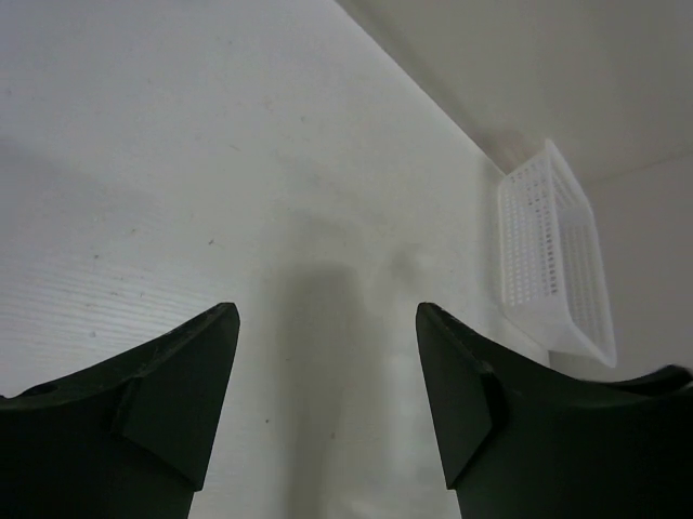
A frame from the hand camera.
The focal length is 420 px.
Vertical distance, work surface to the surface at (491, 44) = 10.3 cm
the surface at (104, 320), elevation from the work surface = 0.0 cm
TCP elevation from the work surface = 16.0 cm
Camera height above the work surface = 26.5 cm
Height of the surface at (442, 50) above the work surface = 4.7 cm
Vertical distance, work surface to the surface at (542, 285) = 7.0 cm
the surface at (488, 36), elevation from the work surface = 10.6 cm
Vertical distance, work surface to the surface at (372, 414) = 0.0 cm
